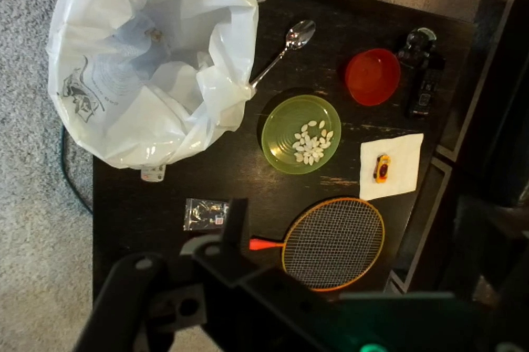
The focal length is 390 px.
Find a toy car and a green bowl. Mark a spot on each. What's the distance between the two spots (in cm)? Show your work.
Toy car: pixel (382, 159), depth ≈ 95.7 cm
Green bowl: pixel (306, 108), depth ≈ 84.3 cm
Offset across the image ≈ 22.6 cm
Depth offset = 95.7 − 84.3 = 11.4 cm
Distance = √(offset across the image² + depth offset²) = √(22.6² + 11.4²) = 25.3 cm
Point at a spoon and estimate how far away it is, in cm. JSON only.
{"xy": [298, 35], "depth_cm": 77.0}
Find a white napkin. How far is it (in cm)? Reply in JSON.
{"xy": [401, 148], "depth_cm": 96.5}
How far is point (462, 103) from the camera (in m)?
1.362
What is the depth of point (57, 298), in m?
1.358
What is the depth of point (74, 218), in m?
1.261
